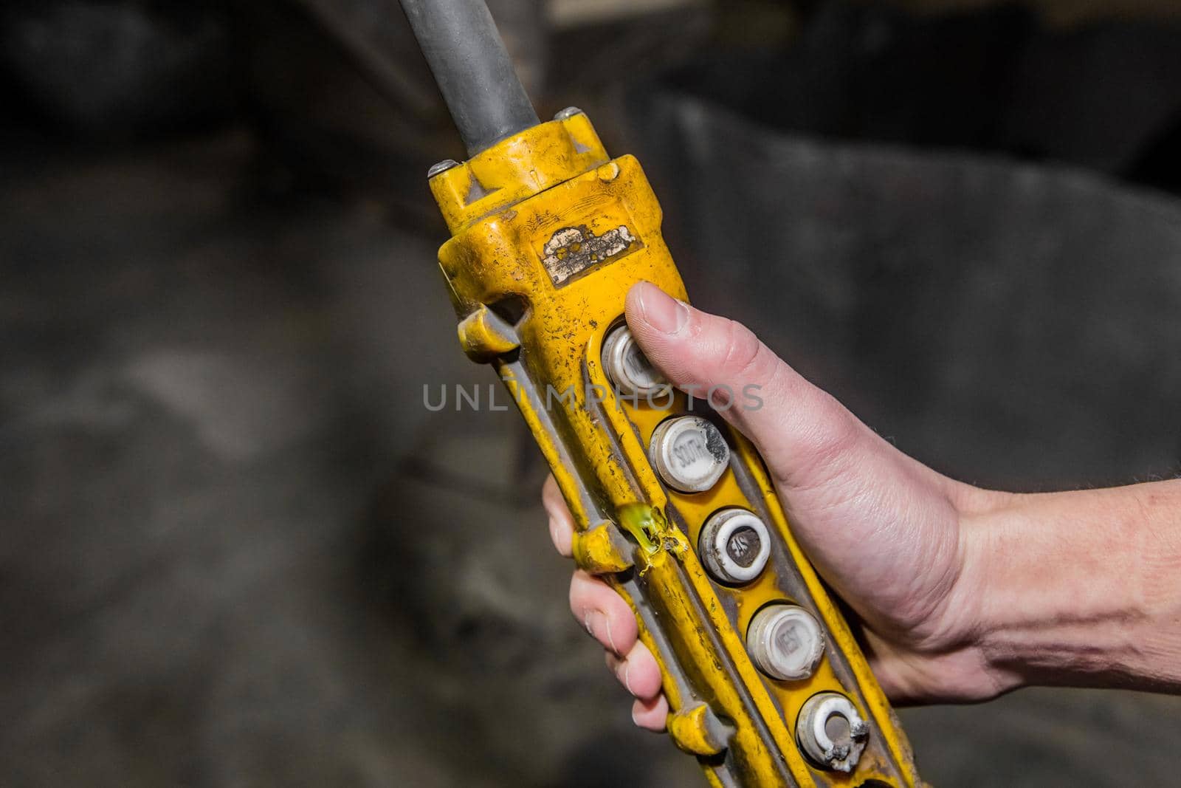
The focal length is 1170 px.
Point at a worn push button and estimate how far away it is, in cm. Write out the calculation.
Pixel: (689, 454)
Edge pixels: (657, 427), (720, 478)
Span in the image = sqrt((720 - 657)^2 + (478 - 427)^2) = 81 px
True span: about 2.3 cm
Depth = focal length * true span / span in the image = 1170 * 2.3 / 81 = 33.2 cm
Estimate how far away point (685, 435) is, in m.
0.334
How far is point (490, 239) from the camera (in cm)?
31.0
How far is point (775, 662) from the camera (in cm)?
33.2
